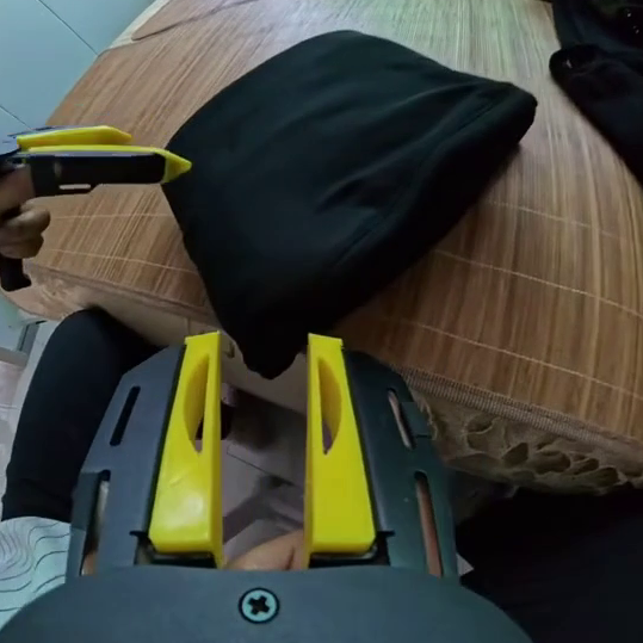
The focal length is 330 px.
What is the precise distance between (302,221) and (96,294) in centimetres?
41.6

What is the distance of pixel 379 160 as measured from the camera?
26.2cm

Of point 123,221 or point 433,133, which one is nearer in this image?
point 433,133

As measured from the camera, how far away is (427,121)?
0.865ft

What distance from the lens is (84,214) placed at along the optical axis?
0.55 metres

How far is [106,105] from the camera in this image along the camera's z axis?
2.339ft

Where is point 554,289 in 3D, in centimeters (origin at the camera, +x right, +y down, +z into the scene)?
(23.7, -3.6, 29.9)

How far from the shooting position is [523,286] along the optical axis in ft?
1.01

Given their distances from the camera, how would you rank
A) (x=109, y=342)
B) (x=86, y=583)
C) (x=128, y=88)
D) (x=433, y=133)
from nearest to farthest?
(x=86, y=583) → (x=433, y=133) → (x=109, y=342) → (x=128, y=88)

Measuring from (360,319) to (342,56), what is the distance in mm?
293

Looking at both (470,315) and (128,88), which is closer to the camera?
(470,315)

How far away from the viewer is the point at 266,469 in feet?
3.12

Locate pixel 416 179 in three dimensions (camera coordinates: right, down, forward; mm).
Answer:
(78, -112, 252)

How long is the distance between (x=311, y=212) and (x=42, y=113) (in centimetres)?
207.1

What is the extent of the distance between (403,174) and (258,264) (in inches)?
5.42

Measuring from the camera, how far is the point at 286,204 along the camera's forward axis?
272 mm

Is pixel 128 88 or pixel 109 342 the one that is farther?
pixel 128 88

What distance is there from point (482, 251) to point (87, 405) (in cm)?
53.1

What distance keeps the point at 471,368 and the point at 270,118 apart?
1.020 ft

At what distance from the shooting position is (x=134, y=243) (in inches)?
18.07

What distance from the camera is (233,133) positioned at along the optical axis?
318 mm

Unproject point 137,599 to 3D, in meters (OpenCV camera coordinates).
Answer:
(-0.029, 0.047, 0.038)

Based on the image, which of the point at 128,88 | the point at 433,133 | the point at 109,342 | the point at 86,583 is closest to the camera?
the point at 86,583
